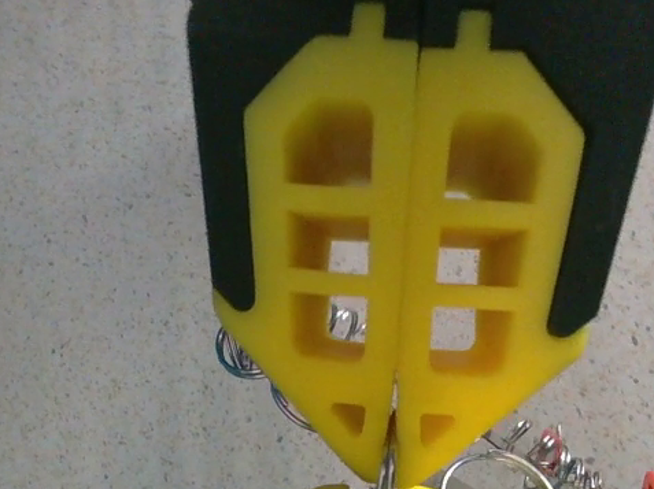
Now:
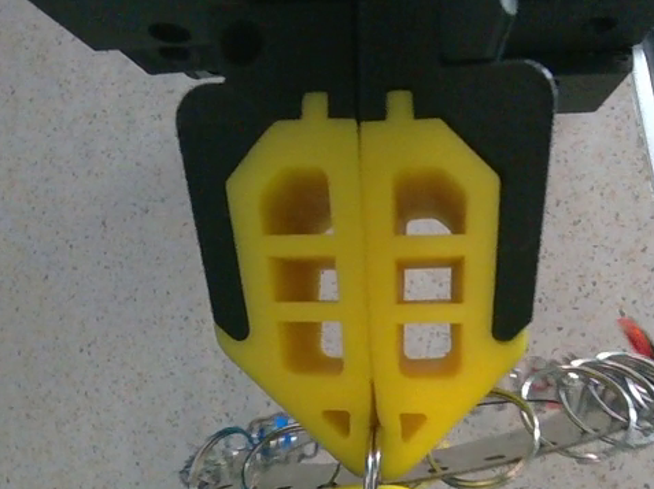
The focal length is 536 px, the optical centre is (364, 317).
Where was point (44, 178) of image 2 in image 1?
[25, 167]
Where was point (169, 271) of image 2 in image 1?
[151, 272]
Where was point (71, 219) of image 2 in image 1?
[51, 212]
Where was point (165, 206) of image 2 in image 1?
[150, 202]
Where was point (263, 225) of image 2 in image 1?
moved
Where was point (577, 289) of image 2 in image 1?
hidden
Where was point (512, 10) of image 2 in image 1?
moved
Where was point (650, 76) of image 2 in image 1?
out of view
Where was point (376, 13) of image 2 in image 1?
moved
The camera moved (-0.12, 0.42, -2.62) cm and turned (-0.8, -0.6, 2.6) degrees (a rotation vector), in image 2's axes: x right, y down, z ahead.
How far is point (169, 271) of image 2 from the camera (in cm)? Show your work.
Same point in image 1: (151, 272)
Lens distortion: small
Corrected for the turn = (151, 272) rotated by (0.8, 0.6, -2.6) degrees = (155, 274)
Parallax in x = 155 - 169 = -14 px
Pixels from centre = 155 - 364 = -209 px
Depth = (focal length * move right - pixels from centre * move ahead) / parallax = (536 * (-0.12) - (-209) * (-2.62)) / (-14) = (-64.32 - 547.58) / (-14) = -611.9 / (-14) = 43.7 cm
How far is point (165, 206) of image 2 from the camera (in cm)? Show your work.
Same point in image 1: (150, 202)
Lens distortion: small
Corrected for the turn = (150, 202) rotated by (0.8, 0.6, -2.6) degrees = (151, 204)
Parallax in x = 151 - 165 = -14 px
Pixels from centre = 151 - 364 = -213 px
Depth = (focal length * move right - pixels from centre * move ahead) / parallax = (536 * (-0.12) - (-213) * (-2.62)) / (-14) = (-64.32 - 558.06) / (-14) = -622.38 / (-14) = 44.5 cm
